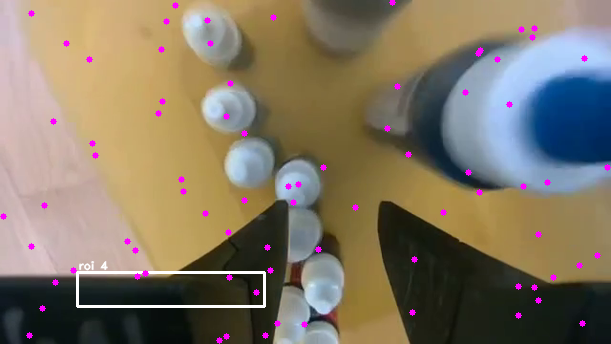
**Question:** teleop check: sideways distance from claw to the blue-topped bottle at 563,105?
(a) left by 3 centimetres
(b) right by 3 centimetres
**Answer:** b

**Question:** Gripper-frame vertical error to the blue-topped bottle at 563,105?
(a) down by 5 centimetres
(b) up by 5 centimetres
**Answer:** b

